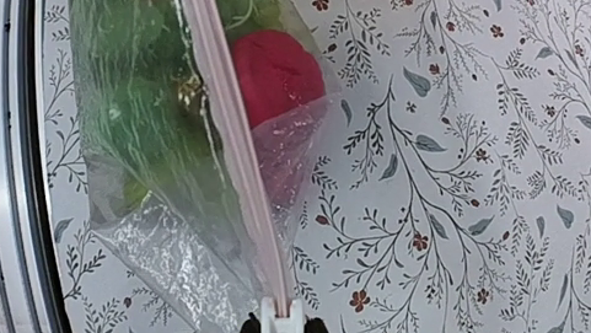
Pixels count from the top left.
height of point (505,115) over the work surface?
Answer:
0.000 m
